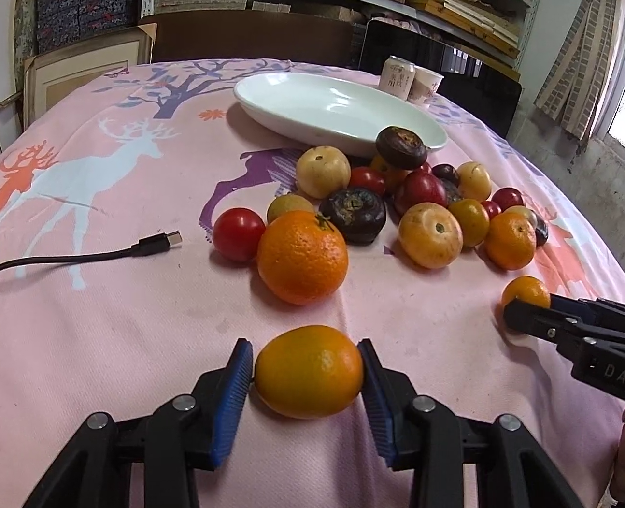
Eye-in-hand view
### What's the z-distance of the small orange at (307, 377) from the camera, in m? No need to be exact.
0.09 m.

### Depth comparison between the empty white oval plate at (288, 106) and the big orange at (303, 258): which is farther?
The empty white oval plate.

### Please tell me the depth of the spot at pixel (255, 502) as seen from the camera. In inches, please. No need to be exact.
3 in.

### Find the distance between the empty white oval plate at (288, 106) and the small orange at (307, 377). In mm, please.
340 mm.

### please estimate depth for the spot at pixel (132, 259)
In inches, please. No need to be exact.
6 in.

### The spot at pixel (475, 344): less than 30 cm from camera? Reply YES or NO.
YES.

